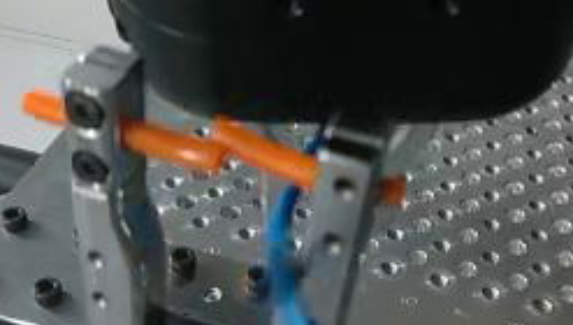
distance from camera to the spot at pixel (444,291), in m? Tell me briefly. The spot at pixel (444,291) lies at roughly 0.278 m from the camera.
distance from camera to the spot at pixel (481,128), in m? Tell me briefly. The spot at pixel (481,128) lies at roughly 0.367 m from the camera.
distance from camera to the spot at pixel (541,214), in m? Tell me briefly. The spot at pixel (541,214) lies at roughly 0.320 m from the camera.
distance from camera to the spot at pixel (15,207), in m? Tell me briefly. The spot at pixel (15,207) lies at roughly 0.287 m from the camera.
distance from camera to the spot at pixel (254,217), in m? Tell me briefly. The spot at pixel (254,217) lies at roughly 0.300 m from the camera.
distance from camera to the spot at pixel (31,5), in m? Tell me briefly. The spot at pixel (31,5) lies at roughly 1.603 m from the camera.
